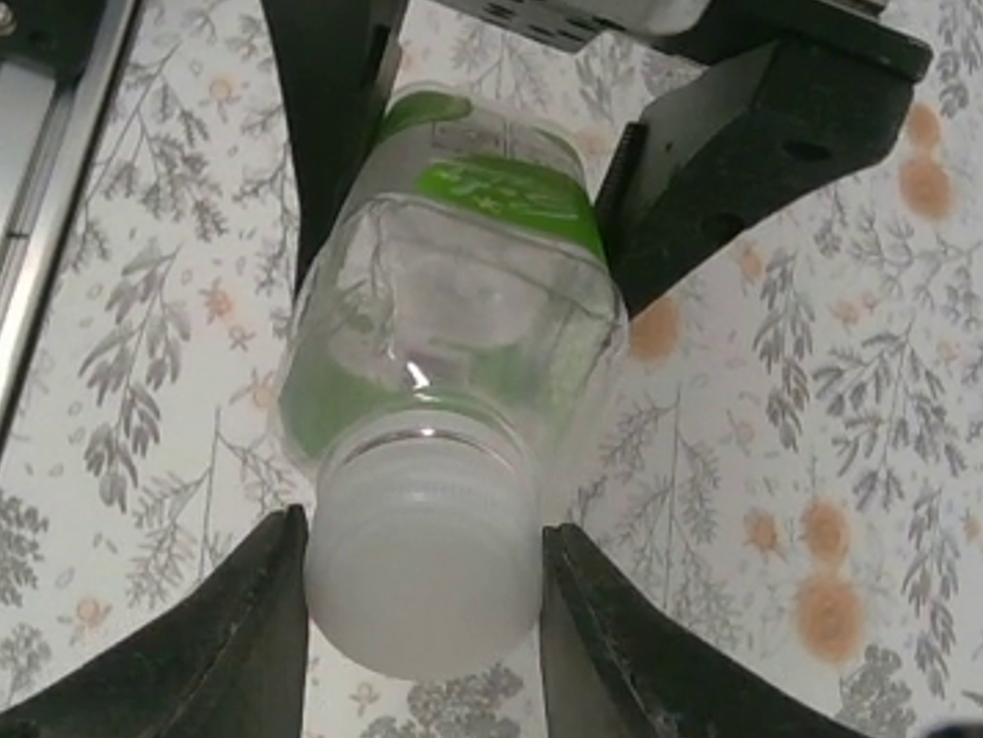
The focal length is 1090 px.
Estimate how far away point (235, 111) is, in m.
0.47
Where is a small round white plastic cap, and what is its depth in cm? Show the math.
Location: (425, 568)
Endpoints: (424, 439), (424, 678)
Apparent size = 678 - 439 = 239 px
Real size ≈ 3.3 cm
Distance from the camera = focal length × real size / apparent size = 1090 × 3.3 / 239 = 15.1 cm
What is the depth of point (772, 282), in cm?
55.6
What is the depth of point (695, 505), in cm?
50.7
